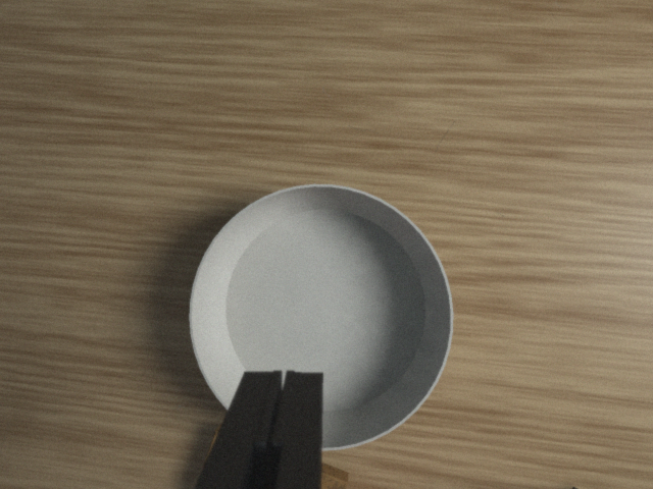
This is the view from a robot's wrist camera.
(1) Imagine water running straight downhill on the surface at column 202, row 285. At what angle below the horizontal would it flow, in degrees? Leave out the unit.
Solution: 84
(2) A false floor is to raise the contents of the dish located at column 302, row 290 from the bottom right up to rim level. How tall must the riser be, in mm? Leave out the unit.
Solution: 26
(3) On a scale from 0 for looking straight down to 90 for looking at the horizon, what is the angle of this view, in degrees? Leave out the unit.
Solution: 6
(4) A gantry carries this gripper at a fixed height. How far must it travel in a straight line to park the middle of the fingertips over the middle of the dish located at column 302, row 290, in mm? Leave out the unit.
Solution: 14
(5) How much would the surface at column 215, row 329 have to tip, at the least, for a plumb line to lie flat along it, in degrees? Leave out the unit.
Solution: 23
